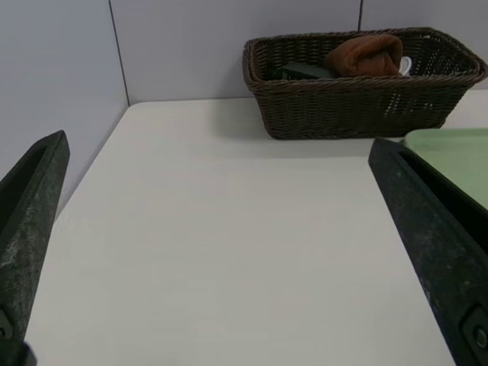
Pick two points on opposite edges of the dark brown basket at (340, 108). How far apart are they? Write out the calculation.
Physical size ≈ 27.0 cm
Edge pixels: (250, 90), (485, 78)
Size in the image = √((485 - 250)² + (90 - 78)²) = 235 px
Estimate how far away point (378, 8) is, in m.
0.621
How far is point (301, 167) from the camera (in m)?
0.519
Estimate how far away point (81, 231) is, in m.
0.463
